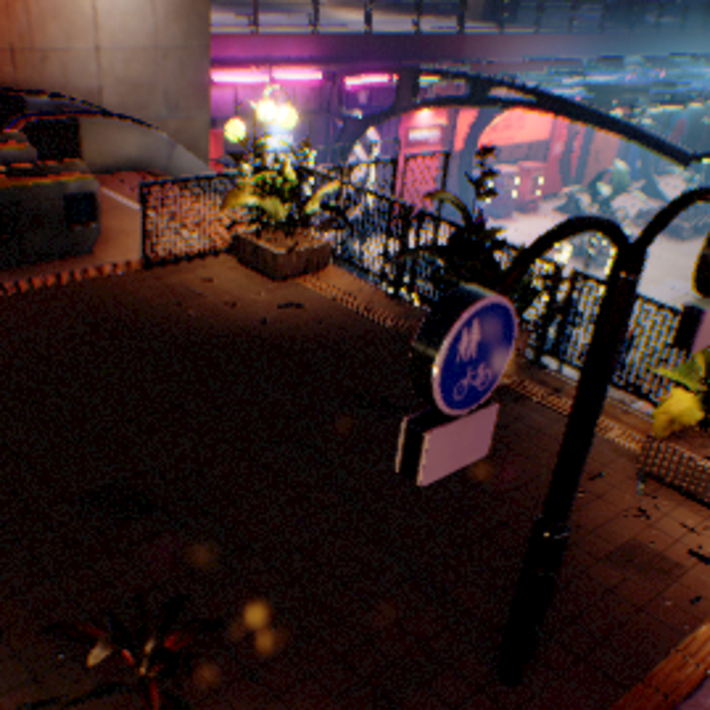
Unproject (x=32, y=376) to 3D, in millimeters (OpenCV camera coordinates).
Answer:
(-3485, 300, 9290)

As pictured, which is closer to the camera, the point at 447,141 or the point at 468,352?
the point at 468,352

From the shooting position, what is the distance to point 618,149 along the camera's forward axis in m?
46.0

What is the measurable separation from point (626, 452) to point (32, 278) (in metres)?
7.99

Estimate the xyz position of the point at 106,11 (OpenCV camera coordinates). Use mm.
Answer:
(-5381, -7188, 20091)

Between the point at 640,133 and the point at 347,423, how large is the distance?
16389 millimetres

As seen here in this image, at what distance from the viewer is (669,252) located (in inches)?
1483

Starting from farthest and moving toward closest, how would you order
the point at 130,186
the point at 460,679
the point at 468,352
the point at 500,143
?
the point at 500,143 → the point at 130,186 → the point at 460,679 → the point at 468,352

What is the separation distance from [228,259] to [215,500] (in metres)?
6.22

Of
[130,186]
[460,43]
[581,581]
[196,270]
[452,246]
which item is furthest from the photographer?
[460,43]

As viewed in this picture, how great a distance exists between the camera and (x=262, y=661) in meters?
5.80

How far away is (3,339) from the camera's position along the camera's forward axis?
10021 mm

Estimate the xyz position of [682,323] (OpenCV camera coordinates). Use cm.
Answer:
(211, -16, 555)

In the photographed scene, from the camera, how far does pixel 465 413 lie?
3868mm

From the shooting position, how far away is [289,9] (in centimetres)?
4993

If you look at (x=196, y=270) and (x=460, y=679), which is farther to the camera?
(x=196, y=270)

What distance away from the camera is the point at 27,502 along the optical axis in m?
7.24

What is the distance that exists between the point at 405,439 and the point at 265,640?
290 centimetres

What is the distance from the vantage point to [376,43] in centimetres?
3177

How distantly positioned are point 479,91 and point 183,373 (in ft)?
61.0

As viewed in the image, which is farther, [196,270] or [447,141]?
[447,141]

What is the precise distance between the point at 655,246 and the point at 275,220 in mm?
29354

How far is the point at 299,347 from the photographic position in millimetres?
10636
